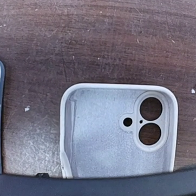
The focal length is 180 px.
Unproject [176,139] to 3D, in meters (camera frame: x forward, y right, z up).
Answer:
(0.124, 0.057, -0.031)

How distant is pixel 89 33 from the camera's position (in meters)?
0.124

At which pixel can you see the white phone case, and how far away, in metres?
(108, 131), 0.123 metres

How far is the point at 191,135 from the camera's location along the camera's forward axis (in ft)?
0.403

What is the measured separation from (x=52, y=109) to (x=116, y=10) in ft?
0.278

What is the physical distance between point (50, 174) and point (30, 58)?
87mm

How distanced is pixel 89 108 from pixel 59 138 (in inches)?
1.22

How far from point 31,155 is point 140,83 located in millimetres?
96

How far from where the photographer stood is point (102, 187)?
0.163ft

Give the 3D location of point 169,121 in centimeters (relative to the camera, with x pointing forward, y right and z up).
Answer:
(12.2, 5.0, -1.7)

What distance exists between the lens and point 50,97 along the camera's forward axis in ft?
0.414

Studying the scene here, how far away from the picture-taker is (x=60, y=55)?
4.92 inches

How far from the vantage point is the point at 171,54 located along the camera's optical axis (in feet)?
0.399

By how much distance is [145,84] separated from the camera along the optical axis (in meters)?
0.123

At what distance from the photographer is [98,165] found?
125 mm
